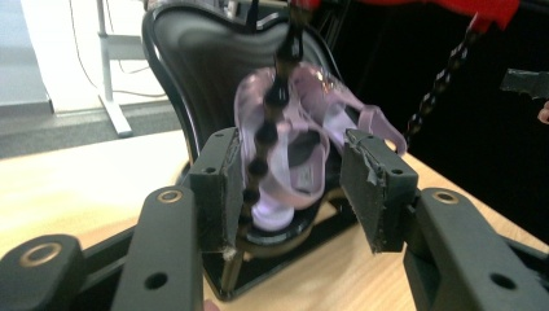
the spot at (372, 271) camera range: 0.371 meters.
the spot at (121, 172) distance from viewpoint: 0.402 meters.
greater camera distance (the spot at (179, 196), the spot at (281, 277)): The spot at (281, 277).
